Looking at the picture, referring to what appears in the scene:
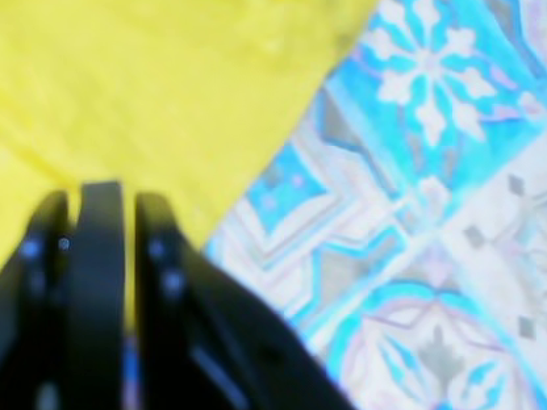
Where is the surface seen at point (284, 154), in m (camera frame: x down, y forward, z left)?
(-0.015, 0.225, -0.002)

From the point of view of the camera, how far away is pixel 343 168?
0.237 meters

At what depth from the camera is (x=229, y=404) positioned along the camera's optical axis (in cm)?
8.0

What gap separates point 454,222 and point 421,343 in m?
0.048

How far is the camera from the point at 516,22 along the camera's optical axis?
1.053 ft

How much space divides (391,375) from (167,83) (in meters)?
0.106

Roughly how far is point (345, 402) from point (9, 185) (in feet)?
0.391

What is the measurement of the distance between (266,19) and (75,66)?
0.070 meters

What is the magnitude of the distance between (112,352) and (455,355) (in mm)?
167

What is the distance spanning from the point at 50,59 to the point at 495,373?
0.165 meters

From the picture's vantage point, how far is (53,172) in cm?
17.7

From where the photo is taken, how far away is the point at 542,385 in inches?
9.81

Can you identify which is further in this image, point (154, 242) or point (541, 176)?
point (541, 176)

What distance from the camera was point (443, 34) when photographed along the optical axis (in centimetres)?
29.2

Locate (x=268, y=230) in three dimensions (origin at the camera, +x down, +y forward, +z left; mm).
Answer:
(8, 211, 2)

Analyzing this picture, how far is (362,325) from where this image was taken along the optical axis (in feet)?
0.711

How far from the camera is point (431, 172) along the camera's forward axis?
260mm

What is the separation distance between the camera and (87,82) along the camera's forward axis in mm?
194

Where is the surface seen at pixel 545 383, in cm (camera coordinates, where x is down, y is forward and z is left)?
(5.8, 25.0, -8.5)
